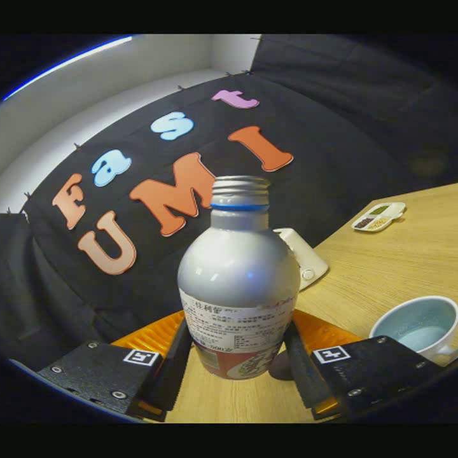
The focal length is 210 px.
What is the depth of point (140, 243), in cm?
82.8
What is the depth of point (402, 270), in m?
0.24
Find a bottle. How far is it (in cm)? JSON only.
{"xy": [238, 279], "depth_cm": 8.5}
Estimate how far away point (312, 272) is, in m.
0.43
